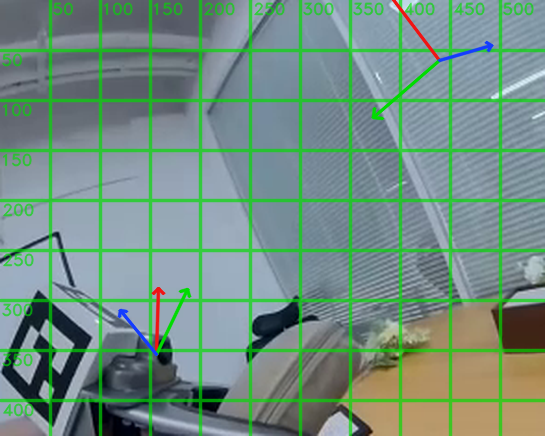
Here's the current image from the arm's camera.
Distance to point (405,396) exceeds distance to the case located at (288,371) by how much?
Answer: Roughly 10.4 inches.
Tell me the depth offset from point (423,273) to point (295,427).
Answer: Roughly -31.9 inches.
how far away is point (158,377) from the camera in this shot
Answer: Roughly 6.8 inches.
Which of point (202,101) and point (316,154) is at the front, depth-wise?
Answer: Point (316,154).
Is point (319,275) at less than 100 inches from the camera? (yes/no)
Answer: Yes.
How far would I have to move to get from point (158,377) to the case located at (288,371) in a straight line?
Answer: Roughly 3.7 inches.
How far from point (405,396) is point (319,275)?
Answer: Roughly 40.4 inches.
